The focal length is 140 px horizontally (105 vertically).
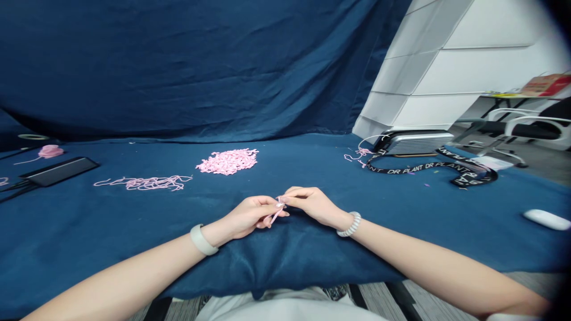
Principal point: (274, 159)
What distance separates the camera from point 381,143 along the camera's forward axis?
50.5 cm

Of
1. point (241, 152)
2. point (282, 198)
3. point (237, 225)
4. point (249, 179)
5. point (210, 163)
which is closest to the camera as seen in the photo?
point (237, 225)

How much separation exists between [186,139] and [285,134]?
0.47 meters

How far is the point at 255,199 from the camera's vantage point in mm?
273

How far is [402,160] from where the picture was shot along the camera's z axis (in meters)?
0.51

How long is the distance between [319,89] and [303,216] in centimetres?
59.6

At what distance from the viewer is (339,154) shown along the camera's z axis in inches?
21.54

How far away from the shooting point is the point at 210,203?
33.8 centimetres

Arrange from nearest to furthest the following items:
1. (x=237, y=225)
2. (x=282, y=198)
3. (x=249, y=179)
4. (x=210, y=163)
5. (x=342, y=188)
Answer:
(x=237, y=225)
(x=282, y=198)
(x=342, y=188)
(x=249, y=179)
(x=210, y=163)

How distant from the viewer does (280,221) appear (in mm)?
291

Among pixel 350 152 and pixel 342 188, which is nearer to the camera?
pixel 342 188

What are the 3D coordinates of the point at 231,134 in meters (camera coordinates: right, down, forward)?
(-0.202, -0.159, 0.664)

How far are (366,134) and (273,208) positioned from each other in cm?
65.9

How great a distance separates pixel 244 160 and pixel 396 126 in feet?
1.85

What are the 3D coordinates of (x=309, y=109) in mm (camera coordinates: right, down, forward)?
(156, -298, 626)

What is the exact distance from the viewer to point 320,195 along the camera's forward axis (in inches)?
10.39

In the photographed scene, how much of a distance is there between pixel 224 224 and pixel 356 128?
784 millimetres

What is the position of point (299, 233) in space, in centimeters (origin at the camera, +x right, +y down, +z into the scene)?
(4.8, 18.3, 26.5)

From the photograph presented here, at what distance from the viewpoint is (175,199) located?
350 mm

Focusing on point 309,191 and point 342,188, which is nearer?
point 309,191

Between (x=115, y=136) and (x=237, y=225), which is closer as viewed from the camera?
(x=237, y=225)

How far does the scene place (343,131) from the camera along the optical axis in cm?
71.9

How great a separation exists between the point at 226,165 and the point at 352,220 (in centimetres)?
39.4
